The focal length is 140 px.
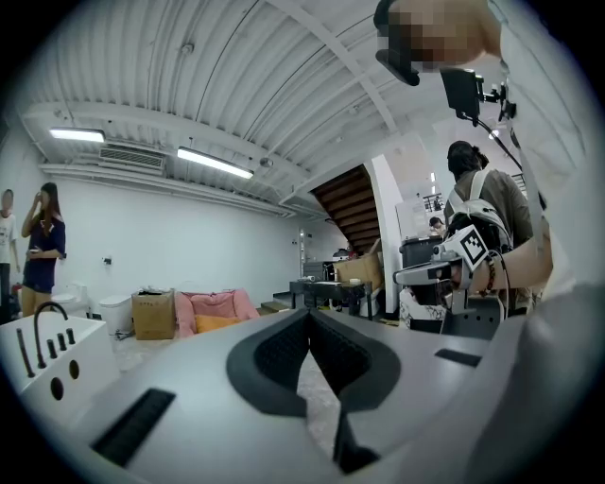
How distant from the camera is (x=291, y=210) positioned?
149.11 inches

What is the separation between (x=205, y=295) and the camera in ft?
3.437

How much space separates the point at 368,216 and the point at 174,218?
4.146 meters

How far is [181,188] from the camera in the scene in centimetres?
209.2

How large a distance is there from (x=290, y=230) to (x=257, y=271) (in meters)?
1.617

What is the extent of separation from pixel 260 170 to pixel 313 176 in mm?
1031

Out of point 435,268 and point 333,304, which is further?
point 333,304

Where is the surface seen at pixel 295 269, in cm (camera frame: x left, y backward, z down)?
(28.9, -408.4, 86.9)

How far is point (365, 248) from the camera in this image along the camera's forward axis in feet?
12.251

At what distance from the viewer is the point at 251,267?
3.218 meters

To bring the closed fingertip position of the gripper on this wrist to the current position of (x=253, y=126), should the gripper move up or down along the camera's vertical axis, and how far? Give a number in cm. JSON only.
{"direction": "up", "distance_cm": 161.0}

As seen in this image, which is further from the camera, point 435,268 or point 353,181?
point 353,181

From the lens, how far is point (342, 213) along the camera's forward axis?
3.331m

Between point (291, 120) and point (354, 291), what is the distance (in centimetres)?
224.8

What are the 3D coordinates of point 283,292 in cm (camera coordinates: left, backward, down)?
(59.0, -362.7, 139.6)

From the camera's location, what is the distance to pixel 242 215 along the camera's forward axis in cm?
332.0

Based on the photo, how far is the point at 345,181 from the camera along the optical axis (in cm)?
262.5

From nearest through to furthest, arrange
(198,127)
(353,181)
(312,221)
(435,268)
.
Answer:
1. (435,268)
2. (198,127)
3. (353,181)
4. (312,221)

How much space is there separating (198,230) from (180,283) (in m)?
1.119

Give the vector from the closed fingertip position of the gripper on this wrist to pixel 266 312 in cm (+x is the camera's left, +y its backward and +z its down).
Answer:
(82.8, -262.6, 146.3)

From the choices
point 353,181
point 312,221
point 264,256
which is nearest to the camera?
point 353,181

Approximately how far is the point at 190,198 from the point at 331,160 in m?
2.969

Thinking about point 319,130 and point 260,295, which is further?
point 260,295

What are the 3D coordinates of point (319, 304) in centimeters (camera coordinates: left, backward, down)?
(-24.6, -226.2, 109.0)

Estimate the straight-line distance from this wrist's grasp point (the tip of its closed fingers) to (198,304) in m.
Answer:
1.300

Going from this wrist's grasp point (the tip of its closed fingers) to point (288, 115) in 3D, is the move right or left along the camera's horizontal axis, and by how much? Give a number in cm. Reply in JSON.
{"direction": "left", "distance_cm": 22.3}

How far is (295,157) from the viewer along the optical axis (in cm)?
228.6
